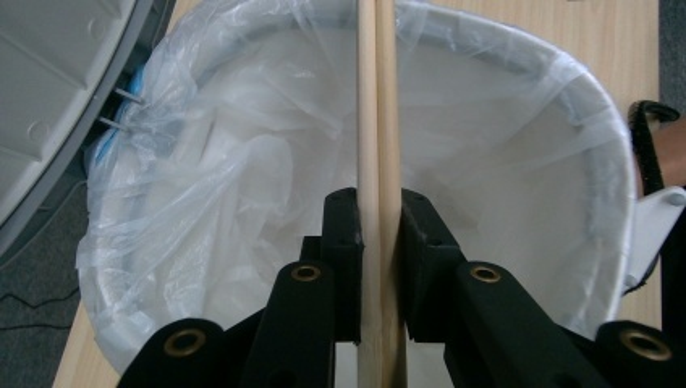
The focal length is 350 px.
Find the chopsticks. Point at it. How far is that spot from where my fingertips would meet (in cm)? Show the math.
Where the fingertips would meet: pixel (372, 217), depth ~ 11.4 cm
Chopsticks: pixel (376, 122), depth ~ 10.2 cm
Ahead = object depth - fingertip depth = 10.2 - 11.4 = -1.2 cm
Right of the fingertips ~ 0.0 cm
Down from the fingertips ~ -2.8 cm
Total distance = sqrt(ahead**2 + right**2 + down**2) = sqrt((-1.2)**2 + 0.0**2 + (-2.8)**2) = 3.0 cm
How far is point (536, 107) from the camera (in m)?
0.158
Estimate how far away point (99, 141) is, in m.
0.154
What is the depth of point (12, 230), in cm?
12.7
